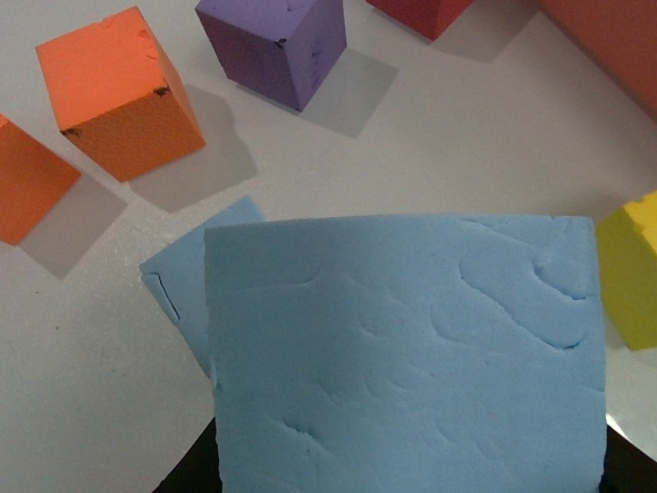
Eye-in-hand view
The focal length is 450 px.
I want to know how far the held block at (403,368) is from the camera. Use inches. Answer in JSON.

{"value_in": 2.5}

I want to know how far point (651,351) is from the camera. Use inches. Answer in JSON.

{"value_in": 8.7}

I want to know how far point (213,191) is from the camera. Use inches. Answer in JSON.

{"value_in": 10.9}

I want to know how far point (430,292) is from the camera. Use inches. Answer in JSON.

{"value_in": 2.6}

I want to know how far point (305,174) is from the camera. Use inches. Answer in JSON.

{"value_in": 10.8}

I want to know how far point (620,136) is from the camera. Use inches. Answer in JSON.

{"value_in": 10.3}

